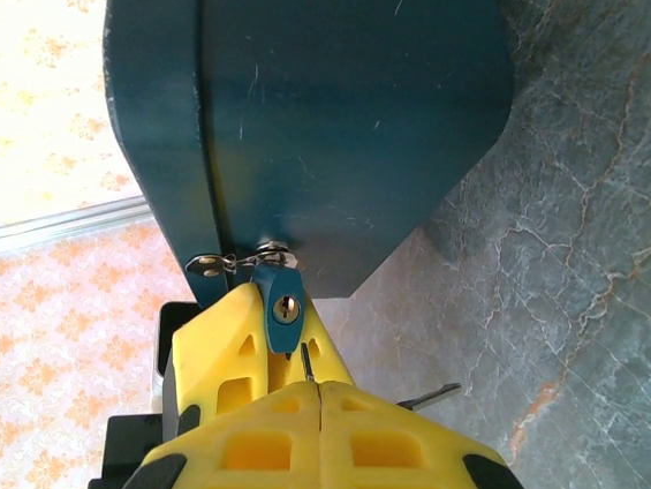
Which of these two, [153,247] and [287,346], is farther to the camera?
[153,247]

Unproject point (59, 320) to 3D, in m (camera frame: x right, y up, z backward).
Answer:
(-0.452, -0.128, -0.760)

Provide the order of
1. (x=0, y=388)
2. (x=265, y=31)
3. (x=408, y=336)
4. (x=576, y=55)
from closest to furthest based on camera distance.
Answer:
(x=265, y=31) → (x=576, y=55) → (x=408, y=336) → (x=0, y=388)

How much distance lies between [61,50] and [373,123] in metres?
0.604

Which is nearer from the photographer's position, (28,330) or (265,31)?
(265,31)

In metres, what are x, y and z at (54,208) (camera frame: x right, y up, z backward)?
(-0.484, 0.065, -0.797)

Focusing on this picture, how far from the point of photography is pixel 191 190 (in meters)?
0.105

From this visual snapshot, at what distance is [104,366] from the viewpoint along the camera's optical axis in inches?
29.02

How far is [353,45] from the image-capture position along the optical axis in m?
0.086

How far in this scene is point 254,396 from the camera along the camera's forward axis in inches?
5.24

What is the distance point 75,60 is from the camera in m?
0.562

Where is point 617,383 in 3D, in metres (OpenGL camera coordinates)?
(0.078, -0.037, -0.121)

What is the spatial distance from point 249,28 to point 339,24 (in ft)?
0.057

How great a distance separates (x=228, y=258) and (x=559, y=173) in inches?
4.05

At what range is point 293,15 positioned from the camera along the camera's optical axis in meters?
0.086

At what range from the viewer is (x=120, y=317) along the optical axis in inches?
30.47

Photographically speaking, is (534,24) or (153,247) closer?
(534,24)

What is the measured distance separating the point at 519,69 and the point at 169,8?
93 mm

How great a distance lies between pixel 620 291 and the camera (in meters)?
0.112

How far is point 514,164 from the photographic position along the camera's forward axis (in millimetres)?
136

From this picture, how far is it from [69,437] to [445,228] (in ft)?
2.404

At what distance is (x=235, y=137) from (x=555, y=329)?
11.2cm

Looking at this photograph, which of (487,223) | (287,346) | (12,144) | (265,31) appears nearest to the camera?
(265,31)
